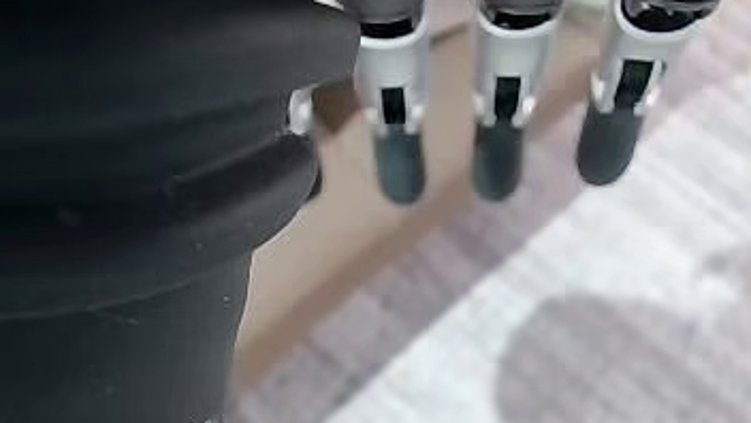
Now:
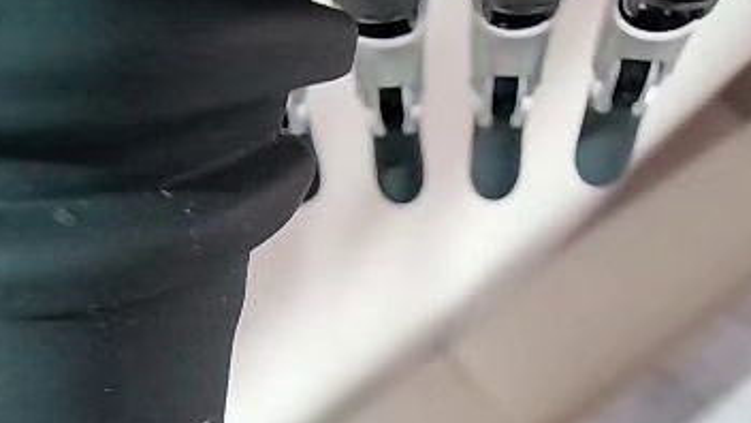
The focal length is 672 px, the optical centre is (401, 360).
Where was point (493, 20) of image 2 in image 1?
on the gripper
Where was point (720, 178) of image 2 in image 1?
hidden
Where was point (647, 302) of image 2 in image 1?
[257, 285]
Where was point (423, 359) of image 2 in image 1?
hidden
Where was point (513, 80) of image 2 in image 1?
on the gripper
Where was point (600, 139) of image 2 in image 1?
on the gripper
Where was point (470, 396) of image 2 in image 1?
hidden
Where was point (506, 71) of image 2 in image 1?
on the gripper
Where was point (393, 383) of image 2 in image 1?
out of view
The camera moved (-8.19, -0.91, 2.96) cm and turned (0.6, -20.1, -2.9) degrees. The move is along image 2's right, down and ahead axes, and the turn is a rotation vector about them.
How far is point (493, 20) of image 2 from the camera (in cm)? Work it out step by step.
In image 1: it moves with the camera, so can't triangulate
Depth by eye ≈ 13.9 cm
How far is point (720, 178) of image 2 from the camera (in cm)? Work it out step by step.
In image 1: hidden, so can't triangulate
Depth by eye ≈ 40.0 cm
